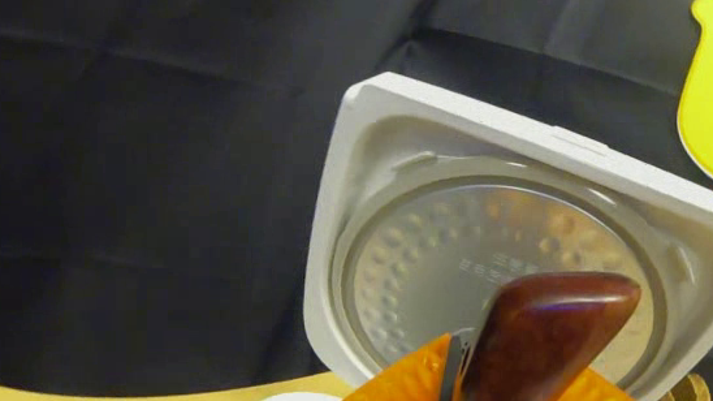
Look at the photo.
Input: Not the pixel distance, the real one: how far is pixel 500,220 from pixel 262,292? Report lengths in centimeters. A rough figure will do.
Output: 81 centimeters
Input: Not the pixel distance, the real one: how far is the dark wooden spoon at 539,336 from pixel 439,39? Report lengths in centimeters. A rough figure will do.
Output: 79 centimeters
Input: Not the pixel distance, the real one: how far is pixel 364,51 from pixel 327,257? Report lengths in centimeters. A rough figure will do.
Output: 72 centimeters
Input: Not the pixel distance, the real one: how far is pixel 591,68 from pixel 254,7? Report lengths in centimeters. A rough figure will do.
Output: 72 centimeters
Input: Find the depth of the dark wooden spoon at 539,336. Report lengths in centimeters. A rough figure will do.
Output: 7 centimeters
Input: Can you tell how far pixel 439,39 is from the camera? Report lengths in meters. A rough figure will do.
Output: 0.75 meters
